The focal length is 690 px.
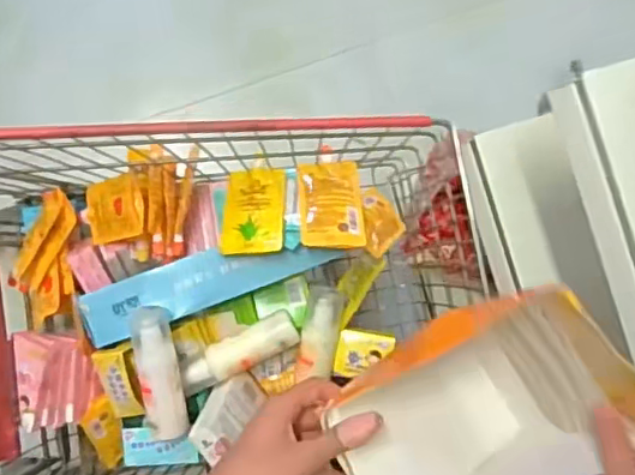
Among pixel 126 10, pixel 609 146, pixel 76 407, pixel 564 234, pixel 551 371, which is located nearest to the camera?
pixel 551 371

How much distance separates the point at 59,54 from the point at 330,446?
3.696ft

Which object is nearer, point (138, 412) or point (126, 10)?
point (138, 412)

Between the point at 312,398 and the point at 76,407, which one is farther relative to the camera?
the point at 76,407

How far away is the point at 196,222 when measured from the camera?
847 millimetres

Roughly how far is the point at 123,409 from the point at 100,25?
846mm

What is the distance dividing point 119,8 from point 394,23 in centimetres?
55.3

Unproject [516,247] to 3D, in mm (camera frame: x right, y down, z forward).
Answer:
(271, 13, 959)

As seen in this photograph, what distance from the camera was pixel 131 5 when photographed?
1.336m

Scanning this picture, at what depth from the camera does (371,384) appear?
0.583 meters

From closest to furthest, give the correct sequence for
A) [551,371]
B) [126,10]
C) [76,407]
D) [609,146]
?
[551,371]
[609,146]
[76,407]
[126,10]

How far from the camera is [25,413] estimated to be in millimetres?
773

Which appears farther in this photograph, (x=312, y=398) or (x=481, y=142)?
(x=481, y=142)

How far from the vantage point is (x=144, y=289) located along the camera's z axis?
77.4 centimetres

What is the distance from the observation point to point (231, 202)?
796 mm

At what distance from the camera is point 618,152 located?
65.7cm

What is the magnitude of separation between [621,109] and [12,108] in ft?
3.647

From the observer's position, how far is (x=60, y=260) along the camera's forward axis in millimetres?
803

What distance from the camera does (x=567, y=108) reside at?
2.216 ft

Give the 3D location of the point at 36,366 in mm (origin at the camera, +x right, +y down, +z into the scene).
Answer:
(-318, 146, 764)

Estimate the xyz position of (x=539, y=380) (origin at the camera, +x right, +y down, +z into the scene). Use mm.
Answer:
(161, 104, 517)

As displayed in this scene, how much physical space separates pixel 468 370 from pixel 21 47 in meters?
1.164

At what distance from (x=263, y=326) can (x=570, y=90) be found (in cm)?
42.9
